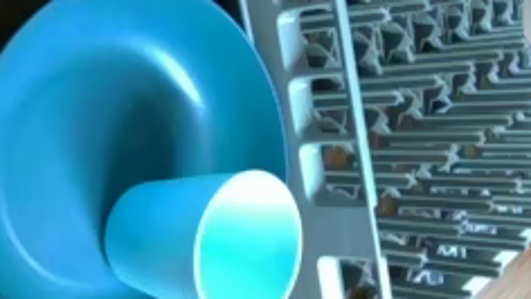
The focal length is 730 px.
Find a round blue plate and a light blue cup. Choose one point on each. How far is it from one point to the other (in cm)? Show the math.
Round blue plate: pixel (124, 100), depth ~ 40.2 cm
Light blue cup: pixel (223, 237), depth ~ 39.0 cm
Offset across the image ~ 9.1 cm
Depth offset = 40.2 - 39.0 = 1.2 cm
Total distance = sqrt(offset across the image**2 + depth offset**2) = sqrt(9.1**2 + 1.2**2) = 9.2 cm
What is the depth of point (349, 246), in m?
0.425
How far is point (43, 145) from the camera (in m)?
0.364
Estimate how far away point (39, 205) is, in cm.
36.1
